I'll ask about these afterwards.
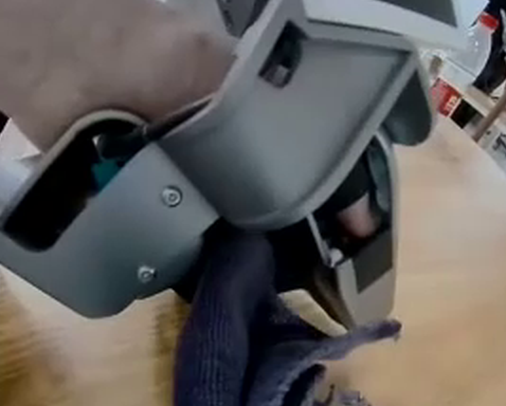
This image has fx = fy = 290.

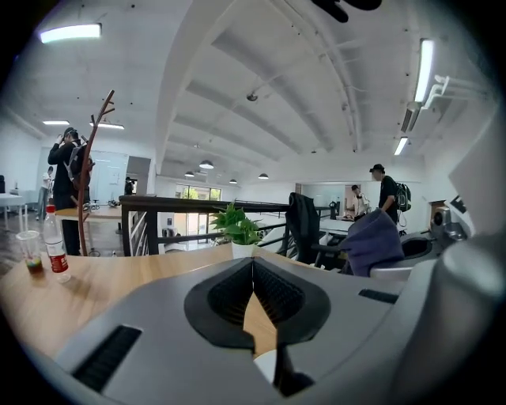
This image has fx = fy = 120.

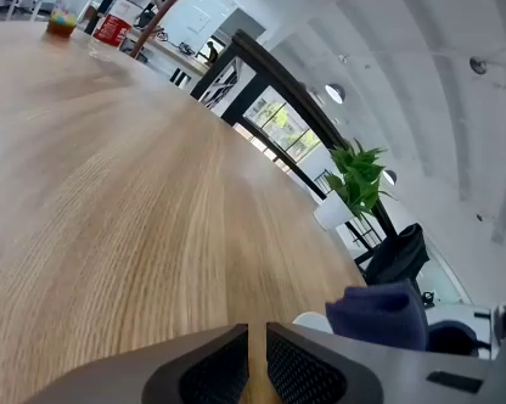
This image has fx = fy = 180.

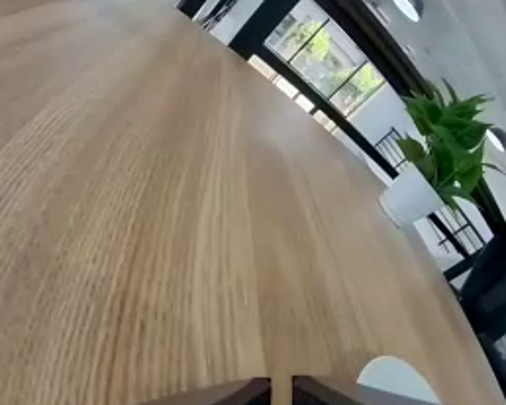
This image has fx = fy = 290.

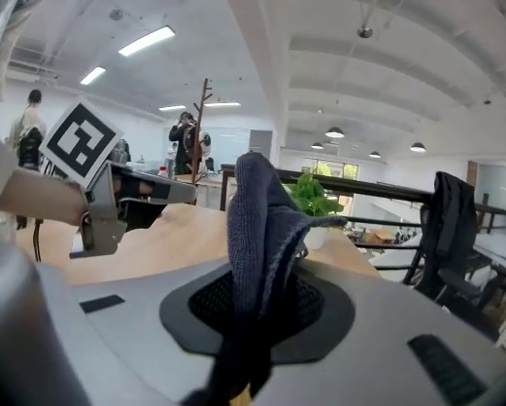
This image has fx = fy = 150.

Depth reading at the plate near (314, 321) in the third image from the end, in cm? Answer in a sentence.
The plate near (314, 321) in the third image from the end sits about 16.0 cm away.

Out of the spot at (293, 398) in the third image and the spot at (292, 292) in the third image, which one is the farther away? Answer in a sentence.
I think the spot at (292, 292) in the third image.

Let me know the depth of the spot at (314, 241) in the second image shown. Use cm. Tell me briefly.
112.0 cm, roughly.

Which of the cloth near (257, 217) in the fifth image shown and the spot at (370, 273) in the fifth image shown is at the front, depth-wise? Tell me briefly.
Closer: the cloth near (257, 217) in the fifth image shown

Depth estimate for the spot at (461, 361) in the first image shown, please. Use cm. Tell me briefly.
Somewhere near 16.3 cm.

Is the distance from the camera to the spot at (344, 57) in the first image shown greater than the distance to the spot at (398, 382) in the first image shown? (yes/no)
No.

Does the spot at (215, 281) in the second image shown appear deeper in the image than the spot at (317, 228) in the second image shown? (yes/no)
No.

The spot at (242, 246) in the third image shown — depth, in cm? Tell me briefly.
18.5 cm from the camera.

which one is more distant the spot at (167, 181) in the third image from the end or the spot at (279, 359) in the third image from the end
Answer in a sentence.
The spot at (167, 181) in the third image from the end is the farther one.

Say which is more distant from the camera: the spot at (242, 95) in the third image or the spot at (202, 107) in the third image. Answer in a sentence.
That would be the spot at (242, 95) in the third image.

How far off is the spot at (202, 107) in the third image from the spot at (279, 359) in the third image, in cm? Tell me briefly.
approx 55.6 cm

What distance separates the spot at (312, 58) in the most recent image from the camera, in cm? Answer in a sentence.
The camera is 212.6 cm from the spot at (312, 58) in the most recent image.

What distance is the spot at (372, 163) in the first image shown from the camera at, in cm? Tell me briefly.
Estimated at 11.0 cm.

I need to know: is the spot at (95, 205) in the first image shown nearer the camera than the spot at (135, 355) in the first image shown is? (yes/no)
Yes.

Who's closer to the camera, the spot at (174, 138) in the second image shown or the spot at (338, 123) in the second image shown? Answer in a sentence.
The nearer one is the spot at (338, 123) in the second image shown.

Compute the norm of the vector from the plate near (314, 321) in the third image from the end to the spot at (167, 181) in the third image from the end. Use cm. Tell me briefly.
Just about 20.7 cm.

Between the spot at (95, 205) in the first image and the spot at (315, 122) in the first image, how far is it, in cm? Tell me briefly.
Estimated: 6.4 cm.

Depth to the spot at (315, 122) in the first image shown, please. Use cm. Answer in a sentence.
Its depth is about 7.5 cm.

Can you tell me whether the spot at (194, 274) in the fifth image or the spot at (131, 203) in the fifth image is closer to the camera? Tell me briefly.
The spot at (194, 274) in the fifth image, it seems.

